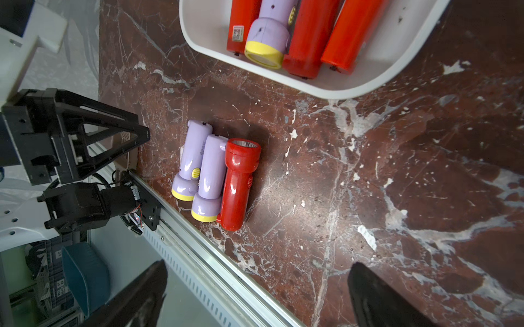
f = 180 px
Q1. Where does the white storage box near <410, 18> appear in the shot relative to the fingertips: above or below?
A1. Above.

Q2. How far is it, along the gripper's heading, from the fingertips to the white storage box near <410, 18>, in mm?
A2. 132

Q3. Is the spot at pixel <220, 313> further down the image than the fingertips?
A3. Yes.

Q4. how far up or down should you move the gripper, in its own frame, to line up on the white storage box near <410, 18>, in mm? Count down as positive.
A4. -122

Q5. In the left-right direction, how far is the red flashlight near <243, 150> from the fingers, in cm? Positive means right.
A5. -1.7

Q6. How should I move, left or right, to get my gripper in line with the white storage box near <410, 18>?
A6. right

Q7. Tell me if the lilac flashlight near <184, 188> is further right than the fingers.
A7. No.

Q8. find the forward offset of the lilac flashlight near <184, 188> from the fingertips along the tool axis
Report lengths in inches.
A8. 7.2

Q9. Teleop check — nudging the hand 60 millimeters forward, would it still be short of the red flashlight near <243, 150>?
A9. Yes.

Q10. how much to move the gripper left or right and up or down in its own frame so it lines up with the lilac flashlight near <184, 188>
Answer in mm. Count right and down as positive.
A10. (-115, 77)

